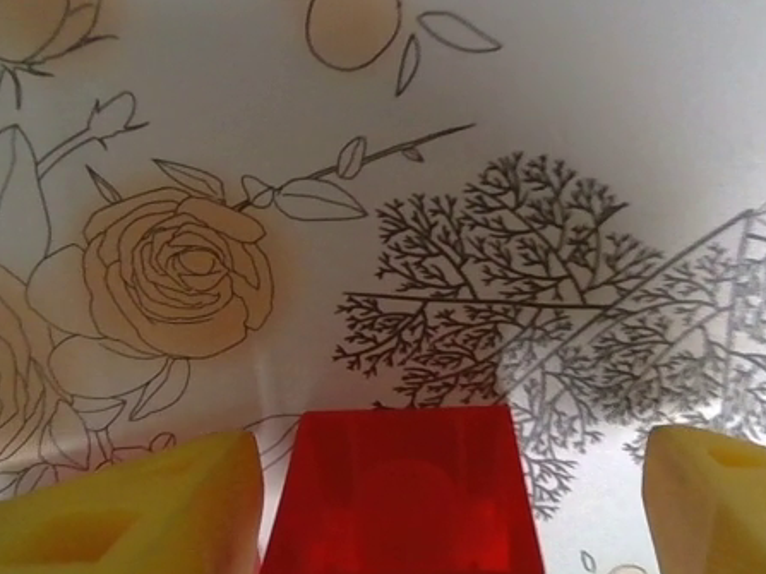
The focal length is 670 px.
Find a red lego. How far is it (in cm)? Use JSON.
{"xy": [403, 521], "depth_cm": 8.7}
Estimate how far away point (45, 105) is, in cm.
8.5
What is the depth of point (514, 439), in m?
0.09
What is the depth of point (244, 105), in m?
0.09
